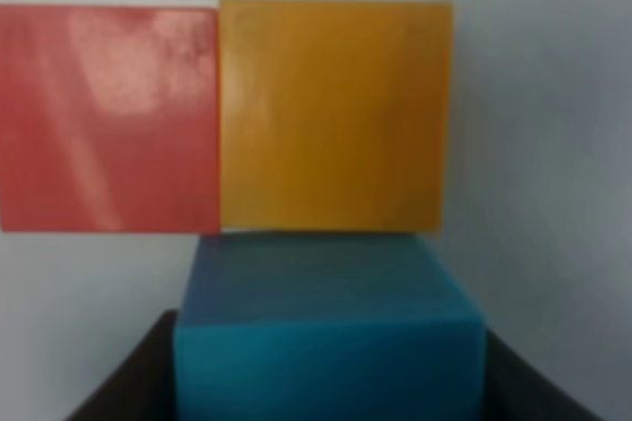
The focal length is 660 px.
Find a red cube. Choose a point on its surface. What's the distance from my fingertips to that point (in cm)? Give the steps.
Where the fingertips would meet: pixel (298, 338), depth: about 12.0 cm
Red cube: pixel (106, 117), depth: about 12.3 cm
Ahead = object depth - fingertip depth = 12.3 - 12.0 = 0.3 cm
Right of the fingertips: about -3.5 cm
Down from the fingertips: about -4.0 cm
Straight-line distance = sqrt(ahead^2 + right^2 + down^2) = sqrt(0.3^2 + (-3.5)^2 + (-4.0)^2) = 5.3 cm
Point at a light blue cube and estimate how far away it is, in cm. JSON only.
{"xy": [326, 331], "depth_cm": 10.1}
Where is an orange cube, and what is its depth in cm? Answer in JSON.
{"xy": [335, 115], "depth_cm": 12.1}
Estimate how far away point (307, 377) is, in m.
0.102
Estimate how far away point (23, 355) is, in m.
0.166
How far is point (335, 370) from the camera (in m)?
0.102
